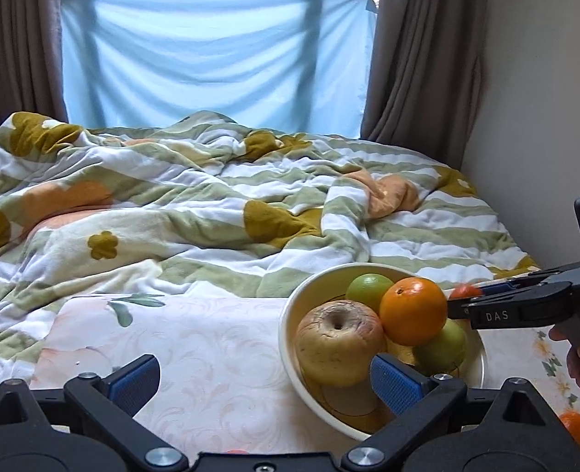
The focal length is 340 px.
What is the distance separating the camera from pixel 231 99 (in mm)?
1350

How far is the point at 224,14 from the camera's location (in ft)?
3.759

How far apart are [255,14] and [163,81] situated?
0.460 metres

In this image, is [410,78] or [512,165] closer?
[512,165]

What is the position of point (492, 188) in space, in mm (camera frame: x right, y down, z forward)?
(759, -198, 1122)

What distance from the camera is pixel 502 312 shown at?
0.198 meters

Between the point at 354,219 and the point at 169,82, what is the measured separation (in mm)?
1024

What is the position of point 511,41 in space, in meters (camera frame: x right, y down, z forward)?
(0.801, -0.728, 0.901)

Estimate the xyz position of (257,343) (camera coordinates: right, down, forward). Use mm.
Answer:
(-29, 97, 300)

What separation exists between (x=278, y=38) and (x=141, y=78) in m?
0.578

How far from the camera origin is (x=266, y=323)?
322 millimetres

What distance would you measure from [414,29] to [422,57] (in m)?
0.122

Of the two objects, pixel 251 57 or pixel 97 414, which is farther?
pixel 251 57

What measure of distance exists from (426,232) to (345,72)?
880 mm

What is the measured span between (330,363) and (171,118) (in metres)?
1.378

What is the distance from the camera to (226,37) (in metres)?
1.204

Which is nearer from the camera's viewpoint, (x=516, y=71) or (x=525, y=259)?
(x=525, y=259)

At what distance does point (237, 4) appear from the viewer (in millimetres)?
1127

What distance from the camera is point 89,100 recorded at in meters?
1.239

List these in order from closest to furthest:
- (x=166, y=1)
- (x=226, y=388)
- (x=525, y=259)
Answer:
1. (x=226, y=388)
2. (x=525, y=259)
3. (x=166, y=1)

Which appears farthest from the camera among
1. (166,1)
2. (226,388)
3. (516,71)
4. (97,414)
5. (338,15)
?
(338,15)

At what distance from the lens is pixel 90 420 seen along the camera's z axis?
0.065 meters

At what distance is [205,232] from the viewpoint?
0.686 m
